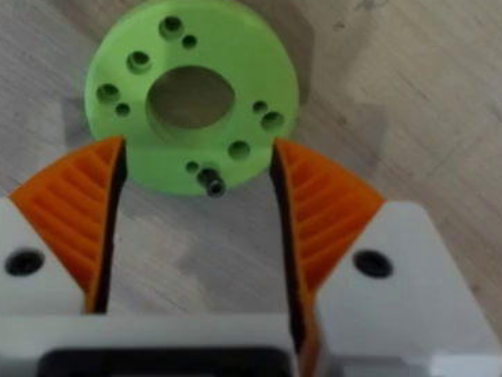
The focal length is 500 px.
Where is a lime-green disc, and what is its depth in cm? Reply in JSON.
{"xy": [192, 29], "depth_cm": 19.4}
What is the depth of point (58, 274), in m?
0.113
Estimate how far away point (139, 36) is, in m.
0.202
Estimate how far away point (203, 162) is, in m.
0.227
